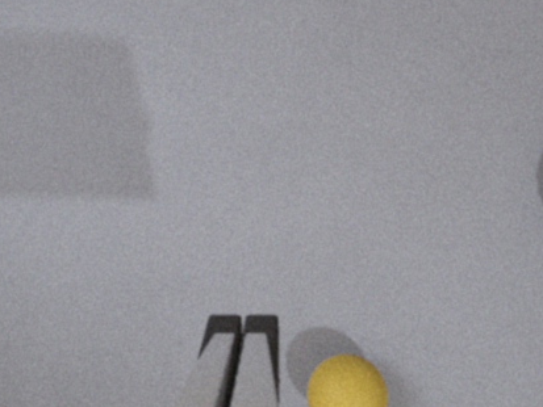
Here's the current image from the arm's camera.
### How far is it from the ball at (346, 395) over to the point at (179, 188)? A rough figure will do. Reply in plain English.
Around 5 inches, point to point.

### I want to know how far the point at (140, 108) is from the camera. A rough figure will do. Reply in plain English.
Close to 11 inches.

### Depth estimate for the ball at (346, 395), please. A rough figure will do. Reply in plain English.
9 inches, roughly.

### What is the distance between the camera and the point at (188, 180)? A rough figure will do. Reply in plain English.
The depth is 11 inches.

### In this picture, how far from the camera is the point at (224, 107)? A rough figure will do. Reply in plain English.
Approximately 11 inches.

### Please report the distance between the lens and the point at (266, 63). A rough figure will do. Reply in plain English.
Maybe 11 inches.

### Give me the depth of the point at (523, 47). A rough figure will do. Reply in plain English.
10 inches or so.

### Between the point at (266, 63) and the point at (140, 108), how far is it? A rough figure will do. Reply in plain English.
Roughly 3 inches.

